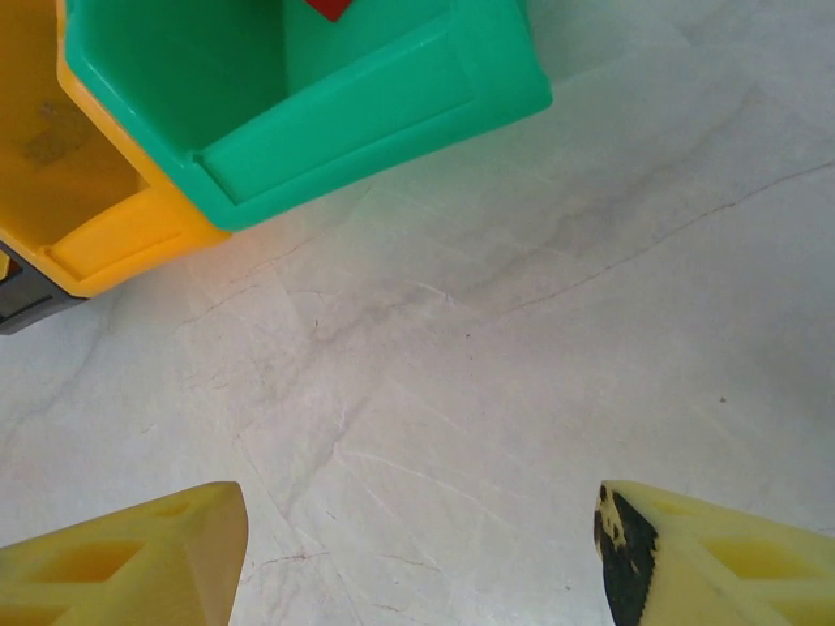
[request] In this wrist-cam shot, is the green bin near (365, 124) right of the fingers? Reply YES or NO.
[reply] NO
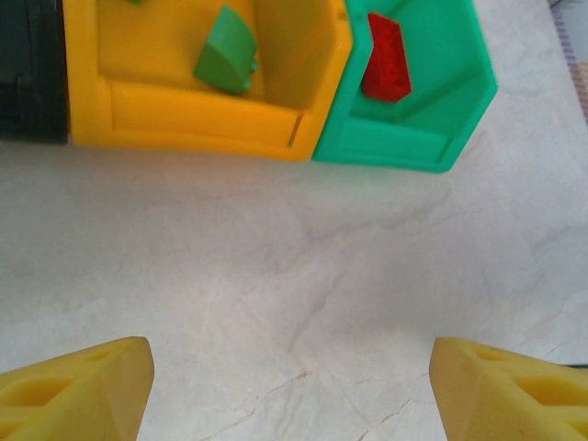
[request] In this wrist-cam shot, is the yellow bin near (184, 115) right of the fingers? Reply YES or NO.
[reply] NO
